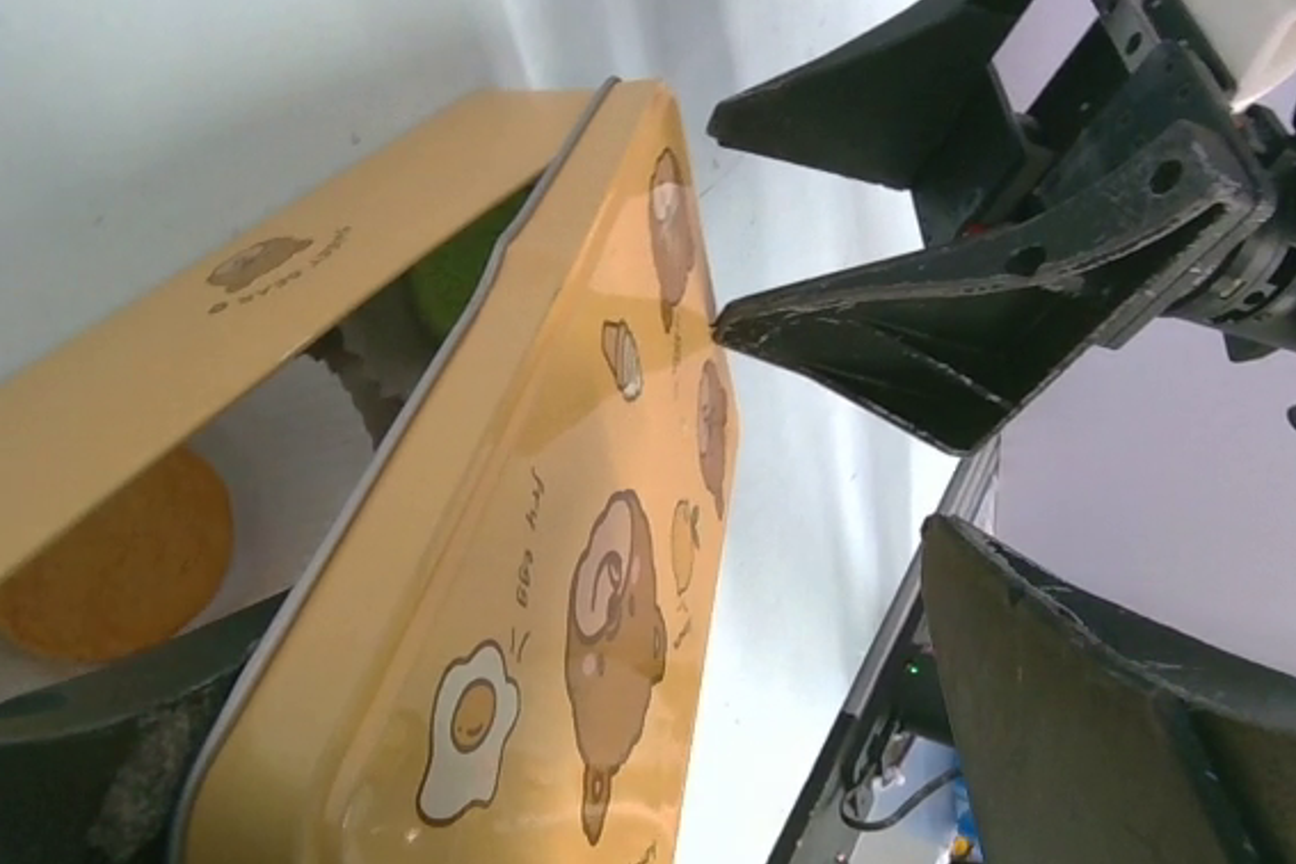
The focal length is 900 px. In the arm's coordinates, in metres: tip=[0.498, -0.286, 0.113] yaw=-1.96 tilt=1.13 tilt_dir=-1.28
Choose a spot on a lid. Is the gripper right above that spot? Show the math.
Lid: pixel (565, 600)
Spot straight below the gripper: (328, 439)
Error right in the picture: about -0.026 m (measured parallel to the ground, though from here the point appears right of the landing spot)
Error up in the picture: about -0.003 m
Picture right, in the arm's axes = (cos(yaw), sin(yaw)) = (cos(-1.96), sin(-1.96)) = (-0.379, -0.925)
Picture up, in the arm's axes = (-sin(yaw), cos(yaw)) = (0.925, -0.379)
Move = error right * picture right + error up * picture up = -0.026 * (-0.379, -0.925) + (-0.003) * (0.925, -0.379) = (0.007, 0.025) m
New position = tip + move = (0.498, -0.286) + (0.007, 0.025) = (0.505, -0.261) m
Distance to move = sqrt(0.007^2 + 0.025^2) = 0.026 m
Lined up (within 0.02 m)? 0.026 >= 0.02, so no
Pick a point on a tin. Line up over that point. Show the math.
Tin: pixel (202, 360)
Spot straight below the gripper: (328, 439)
Error right in the picture: about -0.042 m
Error up in the picture: about 0.029 m
Picture right, in the arm's axes = (cos(yaw), sin(yaw)) = (cos(-1.96), sin(-1.96)) = (-0.379, -0.925)
Picture up, in the arm's axes = (-sin(yaw), cos(yaw)) = (0.925, -0.379)
Move = error right * picture right + error up * picture up = -0.042 * (-0.379, -0.925) + 0.029 * (0.925, -0.379) = (0.043, 0.028) m
New position = tip + move = (0.498, -0.286) + (0.043, 0.028) = (0.541, -0.258) m
Distance to move = sqrt(0.043^2 + 0.028^2) = 0.051 m
Lined up before the move (within 0.02 m)? 0.051 >= 0.02, so no
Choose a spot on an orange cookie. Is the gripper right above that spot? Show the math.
Orange cookie: pixel (110, 554)
Spot straight below the gripper: (328, 439)
Error right in the picture: about -0.049 m
Error up in the picture: about -0.007 m
Picture right, in the arm's axes = (cos(yaw), sin(yaw)) = (cos(-1.96), sin(-1.96)) = (-0.379, -0.925)
Picture up, in the arm's axes = (-sin(yaw), cos(yaw)) = (0.925, -0.379)
Move = error right * picture right + error up * picture up = -0.049 * (-0.379, -0.925) + (-0.007) * (0.925, -0.379) = (0.012, 0.048) m
New position = tip + move = (0.498, -0.286) + (0.012, 0.048) = (0.510, -0.238) m
Distance to move = sqrt(0.012^2 + 0.048^2) = 0.049 m
Lined up (within 0.02 m)? 0.049 >= 0.02, so no
